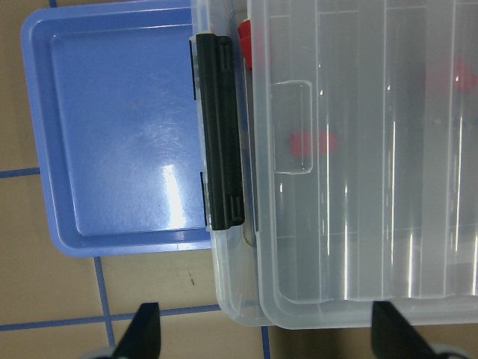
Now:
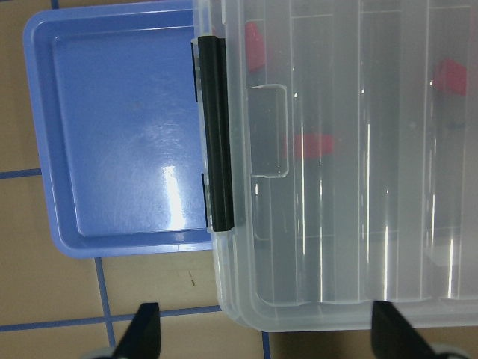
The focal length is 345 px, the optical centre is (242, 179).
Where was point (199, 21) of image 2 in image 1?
[197, 19]
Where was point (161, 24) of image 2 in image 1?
[160, 22]
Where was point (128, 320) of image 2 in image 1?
[128, 319]
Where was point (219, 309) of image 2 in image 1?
[218, 308]
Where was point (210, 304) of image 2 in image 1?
[210, 303]
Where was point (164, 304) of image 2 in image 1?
[164, 304]
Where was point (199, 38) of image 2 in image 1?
[198, 36]
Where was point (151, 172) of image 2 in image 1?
[150, 171]
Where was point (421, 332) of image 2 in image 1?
[423, 331]
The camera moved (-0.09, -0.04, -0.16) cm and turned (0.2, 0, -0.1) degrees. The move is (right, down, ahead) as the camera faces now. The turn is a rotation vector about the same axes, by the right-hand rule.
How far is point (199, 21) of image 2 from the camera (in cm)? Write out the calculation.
Match in image 1: (197, 19)
Lens distortion: small
Without the rotation = (197, 19) rotated by (-0.2, 0, 0.1) degrees = (197, 20)
Disparity in x = 197 − 199 = -2 px, too small to triangulate
Estimated depth ≈ 30.6 cm
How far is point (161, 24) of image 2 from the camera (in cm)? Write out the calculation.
Match in image 1: (160, 22)
Lens distortion: small
Without the rotation = (160, 22) rotated by (-0.2, 0, 0.1) degrees = (160, 23)
Disparity in x = 160 − 161 = -1 px, too small to triangulate
Estimated depth ≈ 45.8 cm
